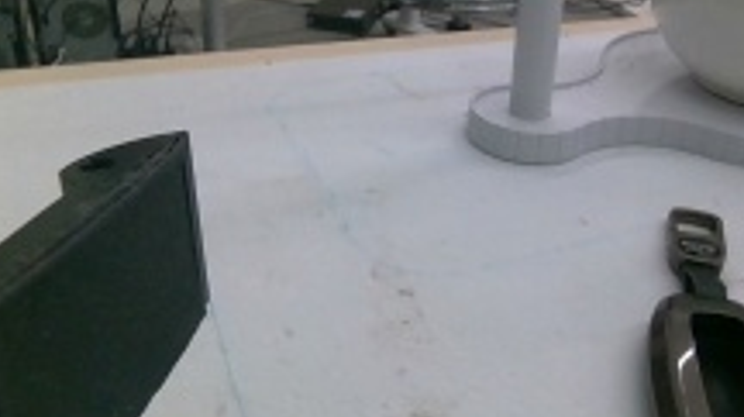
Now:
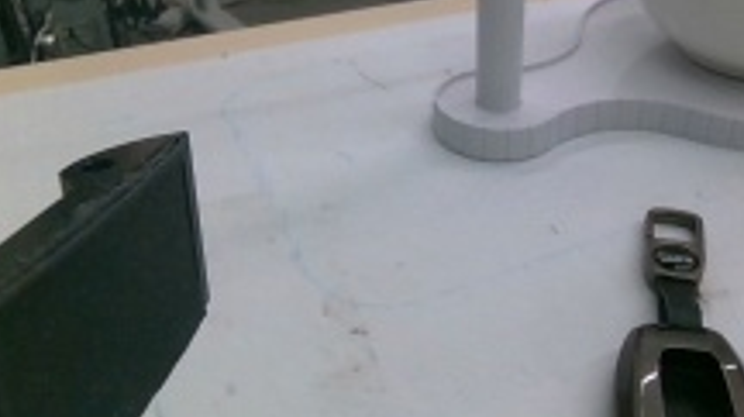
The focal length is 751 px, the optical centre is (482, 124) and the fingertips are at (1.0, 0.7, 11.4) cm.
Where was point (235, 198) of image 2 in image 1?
[285, 179]
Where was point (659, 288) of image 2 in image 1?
[685, 270]
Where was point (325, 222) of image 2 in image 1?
[370, 203]
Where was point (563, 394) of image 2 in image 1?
[598, 354]
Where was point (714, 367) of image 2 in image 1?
[741, 331]
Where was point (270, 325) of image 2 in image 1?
[322, 283]
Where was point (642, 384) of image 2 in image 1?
[675, 341]
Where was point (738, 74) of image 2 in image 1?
out of view
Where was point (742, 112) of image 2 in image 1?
out of view
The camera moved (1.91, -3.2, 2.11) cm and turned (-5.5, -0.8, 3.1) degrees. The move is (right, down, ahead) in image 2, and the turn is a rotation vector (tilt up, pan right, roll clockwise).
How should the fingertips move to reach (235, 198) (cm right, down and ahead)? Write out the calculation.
In image 1: (285, 179)
Lens distortion: small
With the camera's turn undone = (285, 179) rotated by (5.5, 0.8, -3.1) degrees = (298, 117)
Disparity in y = 117 − 198 = -81 px
Pixels from centre = 117 − 124 = -7 px
Depth = (focal length × move down − pixels from centre × move ahead) ÷ disparity = (751 × (-3.2) − (-7) × 2.11) ÷ (-81) = (-2403.2 − (-14.77)) ÷ (-81) = -2388.43 ÷ (-81) = 29.5 cm
Right of the camera = (x − centre x) × depth ÷ focal length = (235 − 482) × 29.5 ÷ 751 = -9.7 cm
Down from the camera = (y − centre y) × depth ÷ focal length = (198 − 124) × 29.5 ÷ 751 = 2.9 cm
From the fingertips = (right, down, depth) − fingertips = (-9.7, 2.9, 29.5) − (1.0, 0.7, 11.4) = (-10.7, 2.2, 18.1) cm
Would closing now pinch that exact spot? no
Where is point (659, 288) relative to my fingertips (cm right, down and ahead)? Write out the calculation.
In image 1: (685, 270)
Lens distortion: small
With the camera's turn undone = (685, 270) rotated by (5.5, 0.8, -3.1) degrees = (699, 185)
Disparity in y = 185 − 288 = -103 px
Pixels from centre = 185 − 124 = 61 px
Depth = (focal length × move down − pixels from centre × move ahead) ÷ disparity = (751 × (-3.2) − 61 × 2.11) ÷ (-103) = (-2403.2 − 128.71) ÷ (-103) = -2531.91 ÷ (-103) = 24.6 cm
Right of the camera = (x − centre x) × depth ÷ focal length = (659 − 482) × 24.6 ÷ 751 = 5.8 cm
Down from the camera = (y − centre y) × depth ÷ focal length = (288 − 124) × 24.6 ÷ 751 = 5.4 cm
From the fingertips = (right, down, depth) − fingertips = (5.8, 5.4, 24.6) − (1.0, 0.7, 11.4) = (4.8, 4.7, 13.2) cm
Would closing now pinch that exact spot? no
